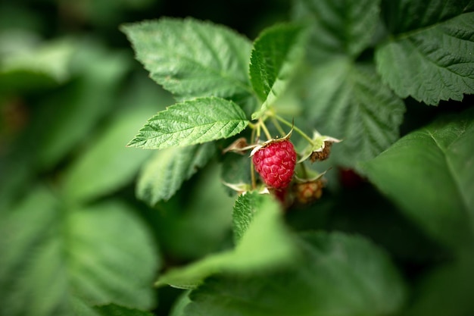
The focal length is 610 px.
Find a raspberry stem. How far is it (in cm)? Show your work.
Location: (294, 128)
Endpoints: (273, 114), (313, 142)
Span in pixels = sqrt((313 - 273)^2 + (142 - 114)^2) = 49 px
Real span: about 2.1 cm
Depth = focal length * real span / span in pixels = 610 * 2.1 / 49 = 26.1 cm
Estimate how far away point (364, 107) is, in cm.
29.9
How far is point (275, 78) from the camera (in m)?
0.26
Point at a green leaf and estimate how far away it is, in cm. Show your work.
Location: (246, 253)
Endpoints: (158, 285), (284, 227)
Span in pixels = sqrt((284 - 158)^2 + (285 - 227)^2) = 139 px
Real span: about 4.7 cm
Depth = focal length * real span / span in pixels = 610 * 4.7 / 139 = 20.6 cm
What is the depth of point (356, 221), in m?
0.31
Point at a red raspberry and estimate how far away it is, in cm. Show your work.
Location: (275, 163)
Endpoints: (275, 188), (277, 139)
Span in pixels = sqrt((277 - 275)^2 + (188 - 139)^2) = 49 px
Real span: about 2.0 cm
Depth = focal length * real span / span in pixels = 610 * 2.0 / 49 = 24.9 cm
